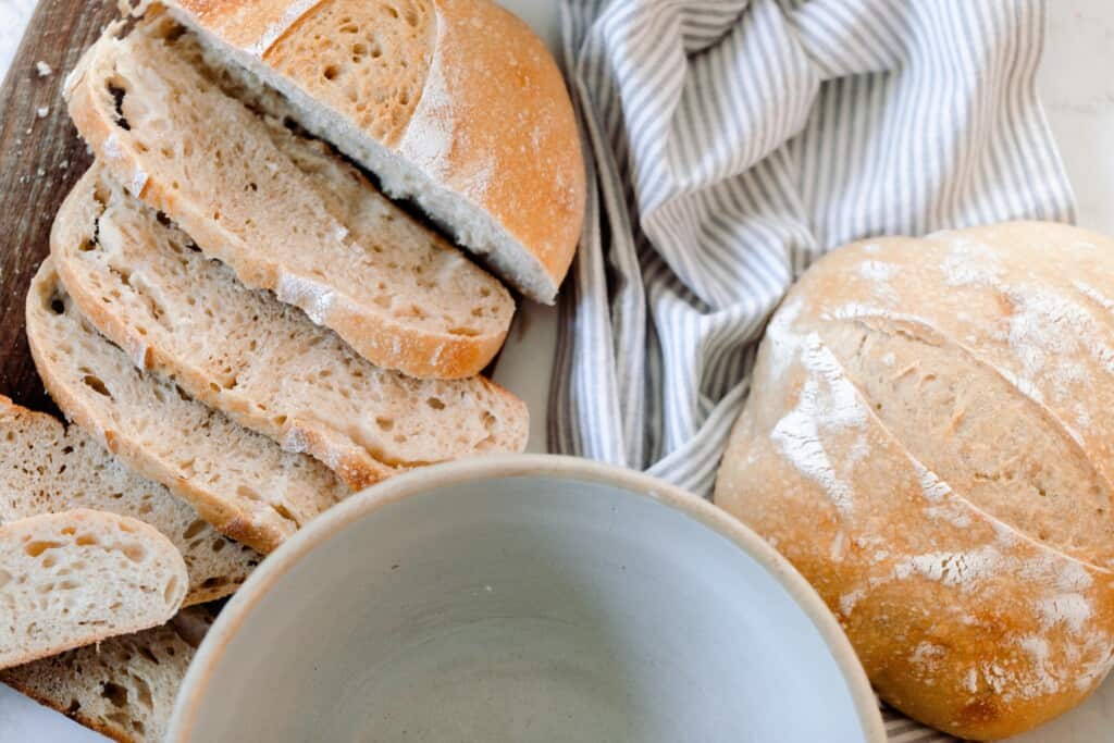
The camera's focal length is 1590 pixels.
Estimate the physical length of the bread slice seen at (x=262, y=350) from the picture. Answer in centimeters. Leave out the unit.
=> 17.5
